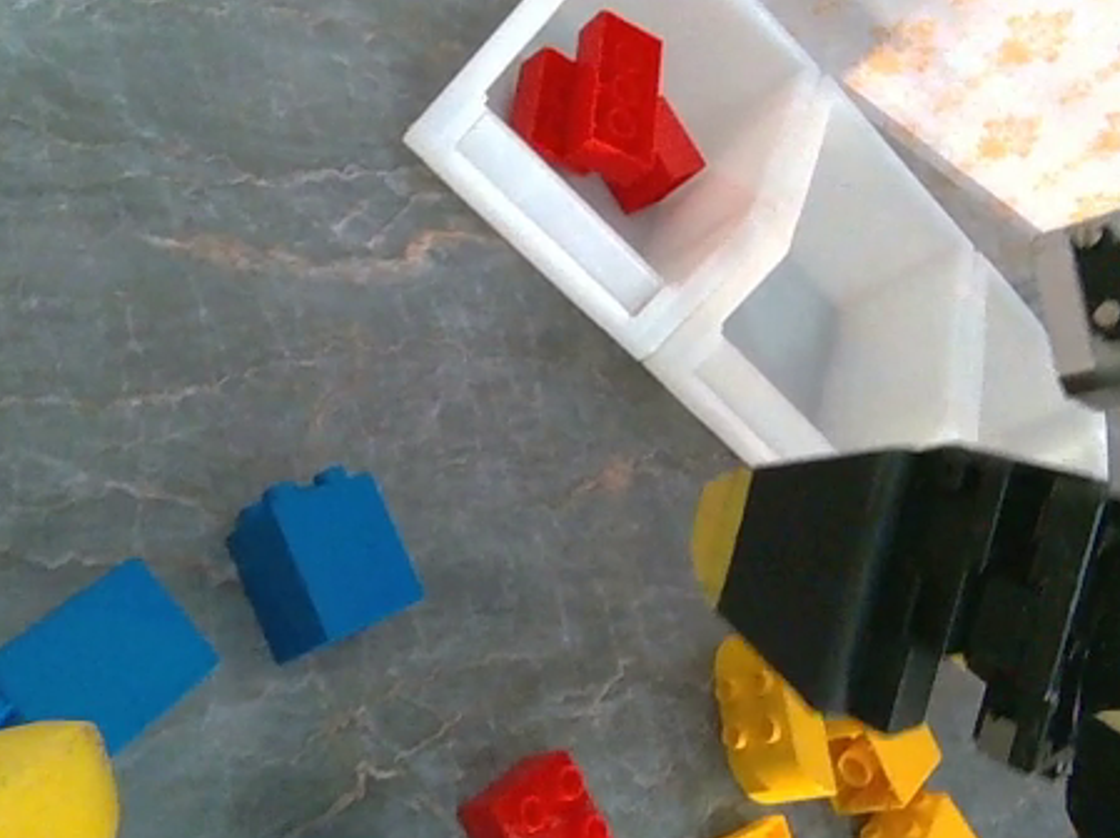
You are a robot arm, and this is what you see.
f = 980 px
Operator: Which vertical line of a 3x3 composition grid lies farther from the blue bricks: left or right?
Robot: right
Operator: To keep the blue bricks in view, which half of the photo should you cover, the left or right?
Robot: right
